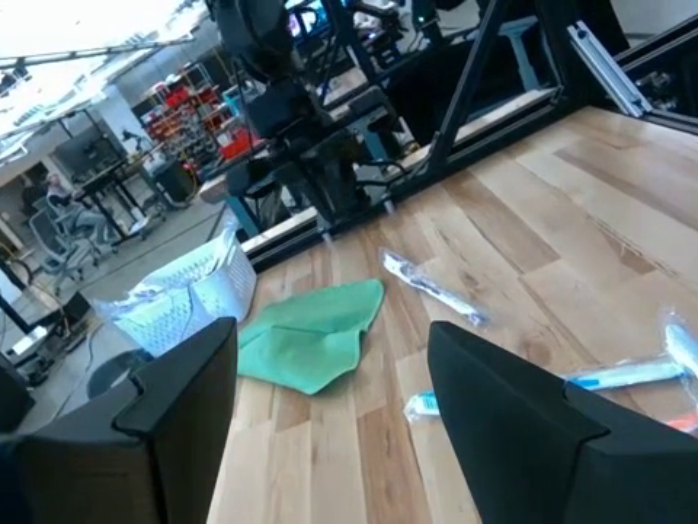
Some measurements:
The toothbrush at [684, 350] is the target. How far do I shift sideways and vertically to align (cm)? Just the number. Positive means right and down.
(21.9, 8.6)
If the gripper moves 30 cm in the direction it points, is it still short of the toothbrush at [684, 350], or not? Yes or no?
No.
